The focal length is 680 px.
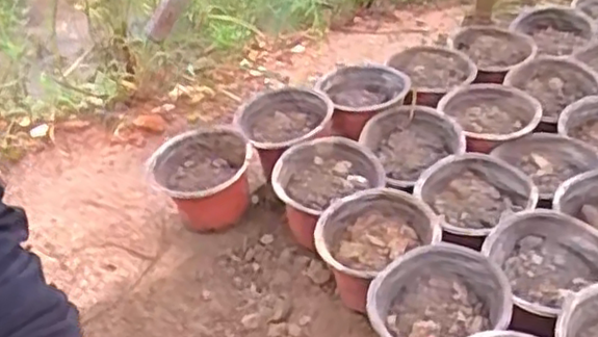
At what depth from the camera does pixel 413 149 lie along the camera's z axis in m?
0.677

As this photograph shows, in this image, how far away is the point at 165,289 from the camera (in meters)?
0.619

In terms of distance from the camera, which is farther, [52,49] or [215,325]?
[52,49]

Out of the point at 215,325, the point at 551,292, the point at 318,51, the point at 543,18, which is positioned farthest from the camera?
the point at 318,51

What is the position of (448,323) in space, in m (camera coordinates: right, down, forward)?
(0.108, 0.112, 0.490)

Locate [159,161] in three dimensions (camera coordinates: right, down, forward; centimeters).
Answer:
(-13.5, -0.7, 67.0)

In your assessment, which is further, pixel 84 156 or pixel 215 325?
pixel 84 156

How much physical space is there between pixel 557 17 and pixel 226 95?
0.443m

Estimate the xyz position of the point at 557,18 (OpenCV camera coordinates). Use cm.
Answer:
(33.5, -19.4, 87.4)

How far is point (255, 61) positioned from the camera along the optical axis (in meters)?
1.062

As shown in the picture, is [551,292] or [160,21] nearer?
[551,292]

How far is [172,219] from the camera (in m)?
0.691

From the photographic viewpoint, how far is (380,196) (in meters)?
0.589

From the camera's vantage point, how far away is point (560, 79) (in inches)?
29.64

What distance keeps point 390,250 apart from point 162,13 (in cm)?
40.6

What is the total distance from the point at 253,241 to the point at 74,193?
0.235 meters

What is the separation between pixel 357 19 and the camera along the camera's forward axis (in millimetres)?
1247

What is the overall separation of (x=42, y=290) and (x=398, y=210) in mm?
355

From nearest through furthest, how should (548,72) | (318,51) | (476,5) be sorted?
1. (548,72)
2. (318,51)
3. (476,5)

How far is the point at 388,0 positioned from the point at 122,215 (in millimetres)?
704

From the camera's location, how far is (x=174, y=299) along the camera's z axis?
61.0 cm

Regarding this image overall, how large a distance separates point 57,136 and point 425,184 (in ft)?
1.700

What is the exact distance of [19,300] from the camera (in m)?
0.275
